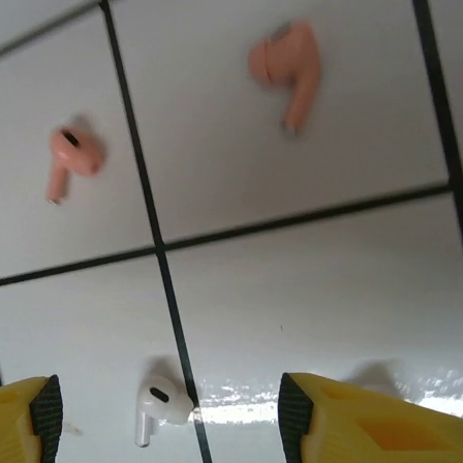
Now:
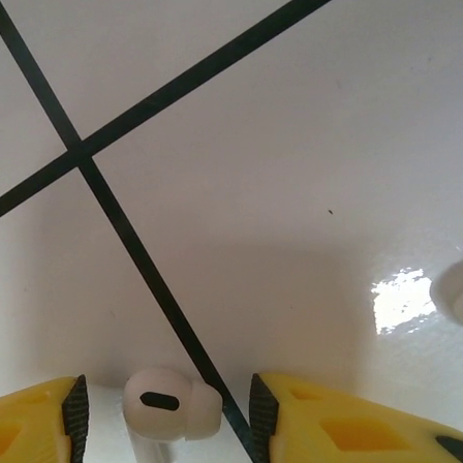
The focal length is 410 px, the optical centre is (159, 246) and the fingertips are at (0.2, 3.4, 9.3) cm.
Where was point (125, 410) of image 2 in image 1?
[139, 392]
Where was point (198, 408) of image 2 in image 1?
[178, 407]
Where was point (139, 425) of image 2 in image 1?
[143, 402]
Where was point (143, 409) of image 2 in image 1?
[148, 395]
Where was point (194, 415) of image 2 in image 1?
[175, 410]
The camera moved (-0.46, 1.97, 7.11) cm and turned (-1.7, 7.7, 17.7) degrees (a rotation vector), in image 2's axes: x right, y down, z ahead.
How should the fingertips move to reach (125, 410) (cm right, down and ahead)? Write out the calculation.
Match in image 1: (139, 392)
Lens distortion: small
With the camera's turn undone = (139, 392) rotated by (1.7, -7.7, -17.7) degrees = (128, 387)
Shift in y = 387 - 410 = -23 px
Pixels from centre = 387 - 246 = 141 px
Depth = (focal length * move down - pixels from centre * move ahead) / shift = (410 * 1.97 - 141 * 7.11) / (-23) = (807.7 - 1002.51) / (-23) = -194.81 / (-23) = 8.5 cm
Right of the camera = (x - centre x) * depth / focal length = (125 - 159) * 8.5 / 410 = -0.7 cm
Down from the camera = (y - centre y) * depth / focal length = (410 - 246) * 8.5 / 410 = 3.4 cm
From the fingertips = (right, down, depth) - fingertips = (-0.7, 3.4, 8.5) - (0.2, 3.4, 9.3) = (-0.9, 0.0, -0.8) cm
Would the fingertips close on that exact spot? yes
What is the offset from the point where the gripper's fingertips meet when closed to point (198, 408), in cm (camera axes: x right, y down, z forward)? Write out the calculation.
Match in image 1: (178, 407)
Lens distortion: small
With the camera's turn undone = (178, 407) rotated by (1.7, -7.7, -17.7) degrees = (169, 388)
Shift in x = 169 - 198 = -29 px
Pixels from centre = 169 - 159 = 10 px
Depth = (focal length * move right - pixels from centre * move ahead) / shift = (410 * (-0.46) - 10 * 7.11) / (-29) = (-188.6 - 71.1) / (-29) = -259.7 / (-29) = 9.0 cm
Right of the camera = (x - centre x) * depth / focal length = (198 - 159) * 9.0 / 410 = 0.9 cm
Down from the camera = (y - centre y) * depth / focal length = (408 - 246) * 9.0 / 410 = 3.6 cm
From the fingertips = (right, down, depth) - fingertips = (0.9, 3.6, 9.0) - (0.2, 3.4, 9.3) = (0.7, 0.2, -0.3) cm
Would the fingertips close on that exact spot? yes
